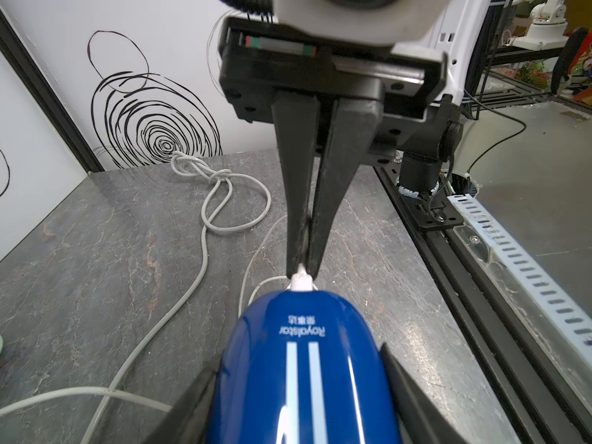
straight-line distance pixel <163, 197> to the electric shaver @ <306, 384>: 0.56 metres
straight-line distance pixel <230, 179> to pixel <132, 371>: 0.37 metres
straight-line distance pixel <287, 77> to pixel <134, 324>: 0.35 metres
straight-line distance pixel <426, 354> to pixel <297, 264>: 0.22 metres
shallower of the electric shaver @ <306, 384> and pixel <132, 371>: the electric shaver @ <306, 384>
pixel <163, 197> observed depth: 0.54 metres
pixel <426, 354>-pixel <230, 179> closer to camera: pixel <426, 354>
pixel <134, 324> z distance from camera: 0.33 metres
